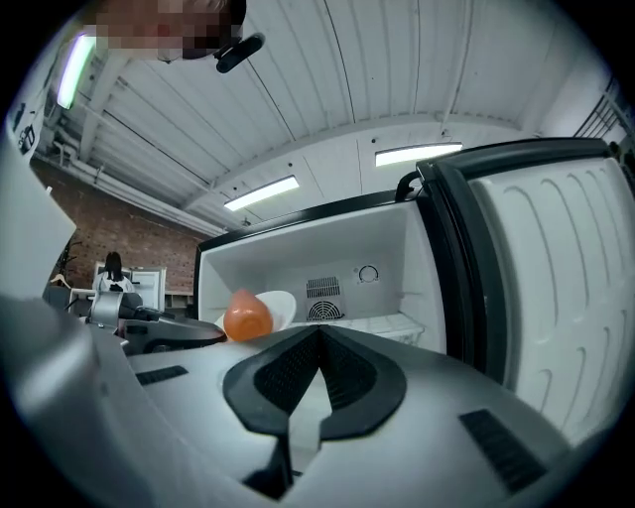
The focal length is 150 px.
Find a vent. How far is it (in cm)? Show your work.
Pixel: (322, 311)
Endpoints: (308, 311), (339, 309)
Apparent size = √((339 − 308)² + (311 − 309)²) = 31 px
True size ≈ 7.7 cm
Depth = focal length × true size ÷ apparent size = 150 × 7.7 ÷ 31 = 37.3 cm
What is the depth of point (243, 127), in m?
1.254
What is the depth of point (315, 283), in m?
0.382
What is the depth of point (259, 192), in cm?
183.9
